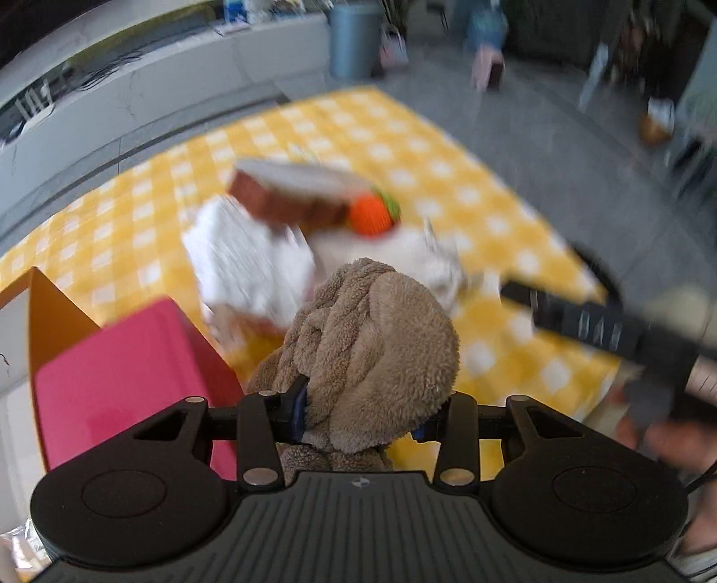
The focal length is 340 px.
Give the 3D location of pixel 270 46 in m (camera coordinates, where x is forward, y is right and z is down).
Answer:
(1.170, -0.412, -1.155)

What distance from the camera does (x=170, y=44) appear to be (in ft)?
3.382

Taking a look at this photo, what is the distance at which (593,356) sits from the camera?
27.8cm

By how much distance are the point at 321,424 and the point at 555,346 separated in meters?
0.269

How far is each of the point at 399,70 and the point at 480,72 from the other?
0.429 metres

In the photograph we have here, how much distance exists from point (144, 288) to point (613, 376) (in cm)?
49.3

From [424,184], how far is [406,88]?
1289mm

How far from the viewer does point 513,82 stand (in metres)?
1.548

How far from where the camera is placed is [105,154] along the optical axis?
3.432 ft

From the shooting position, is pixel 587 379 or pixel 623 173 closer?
pixel 587 379

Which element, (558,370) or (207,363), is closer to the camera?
(207,363)

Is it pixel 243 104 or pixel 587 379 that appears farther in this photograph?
pixel 243 104

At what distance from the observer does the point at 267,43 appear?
1150mm

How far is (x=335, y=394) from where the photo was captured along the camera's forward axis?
0.104 metres

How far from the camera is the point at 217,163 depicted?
384mm

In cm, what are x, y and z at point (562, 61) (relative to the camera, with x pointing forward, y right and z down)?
(203.8, 182.6, -215.1)

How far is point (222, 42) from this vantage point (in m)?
1.040
